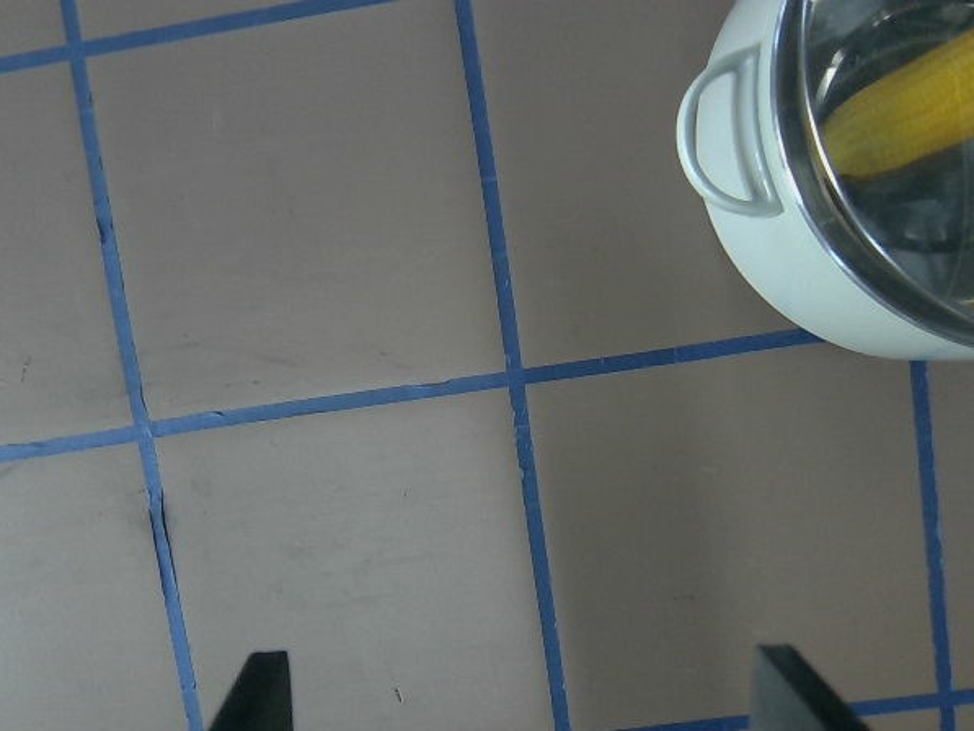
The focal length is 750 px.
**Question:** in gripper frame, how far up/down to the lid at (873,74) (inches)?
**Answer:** It's 7.7 inches up.

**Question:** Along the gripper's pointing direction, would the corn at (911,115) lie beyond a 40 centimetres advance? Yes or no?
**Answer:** No

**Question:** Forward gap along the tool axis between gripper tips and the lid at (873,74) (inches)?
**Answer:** About 9.4 inches.

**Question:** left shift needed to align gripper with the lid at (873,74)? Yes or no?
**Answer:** No

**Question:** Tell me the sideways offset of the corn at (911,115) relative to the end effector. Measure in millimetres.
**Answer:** It comes to 203 millimetres to the right.

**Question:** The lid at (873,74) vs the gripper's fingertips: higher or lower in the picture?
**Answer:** In the picture, the lid at (873,74) appears higher than the gripper's fingertips.

